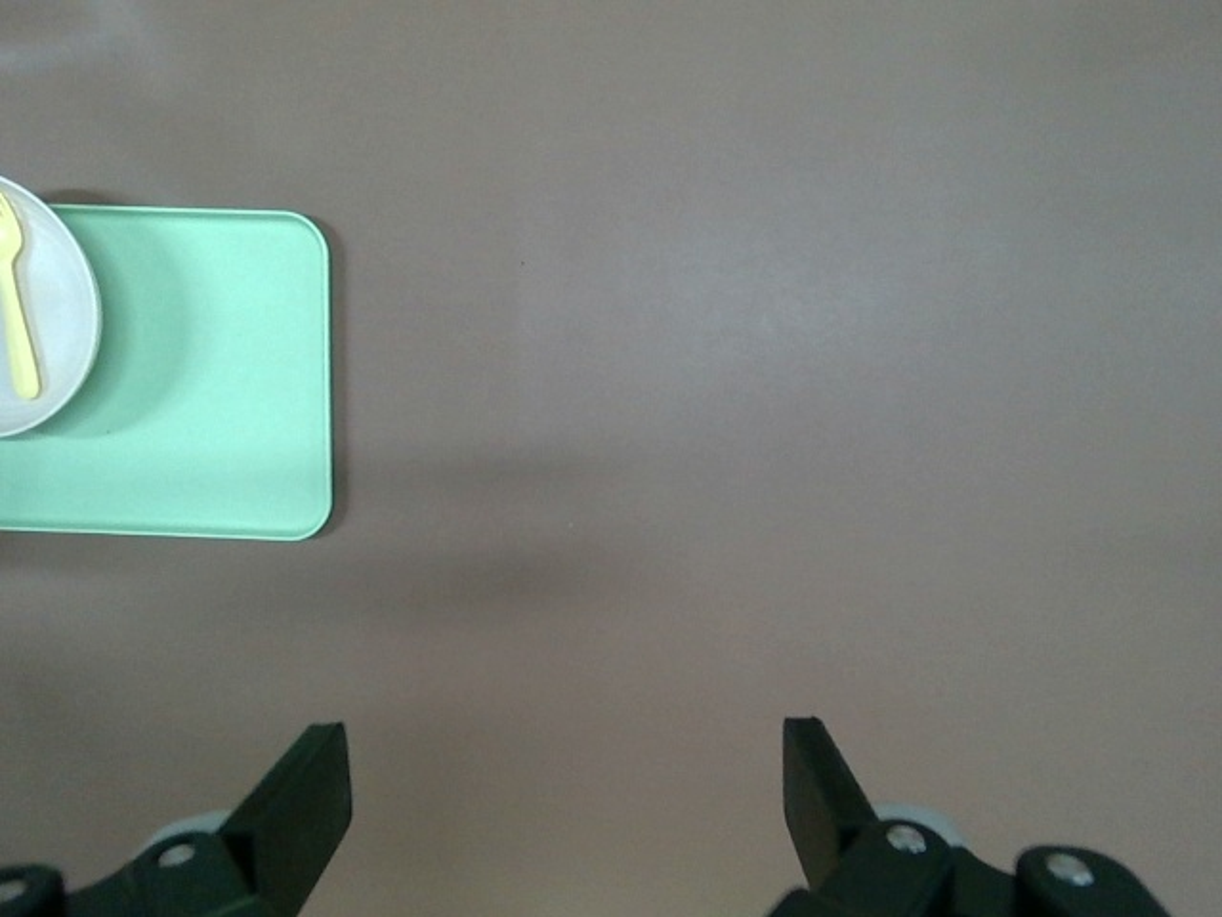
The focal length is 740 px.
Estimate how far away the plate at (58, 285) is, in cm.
58.2
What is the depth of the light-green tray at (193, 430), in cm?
60.7
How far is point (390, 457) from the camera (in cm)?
60.9
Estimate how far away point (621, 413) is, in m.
0.601
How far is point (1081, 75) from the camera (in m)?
0.560
